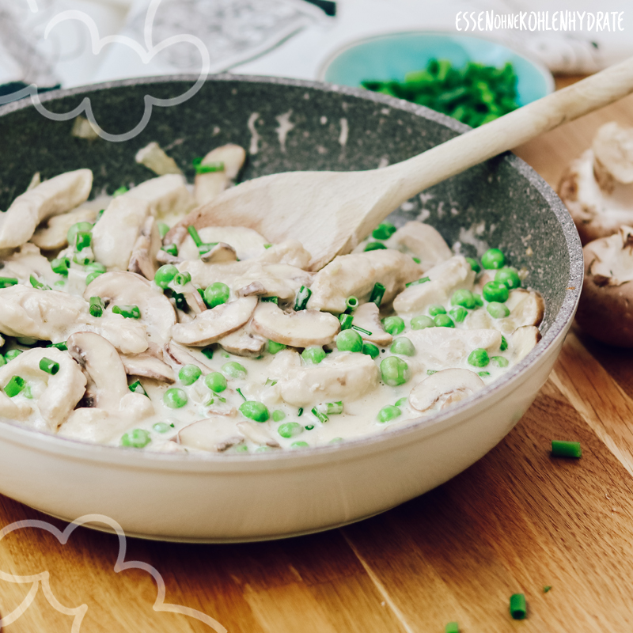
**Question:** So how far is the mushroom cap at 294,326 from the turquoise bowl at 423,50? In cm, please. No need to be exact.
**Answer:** 29 centimeters

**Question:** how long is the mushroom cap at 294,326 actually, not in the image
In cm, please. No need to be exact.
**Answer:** 3 centimeters

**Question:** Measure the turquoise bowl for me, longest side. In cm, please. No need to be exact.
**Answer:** 13 centimeters

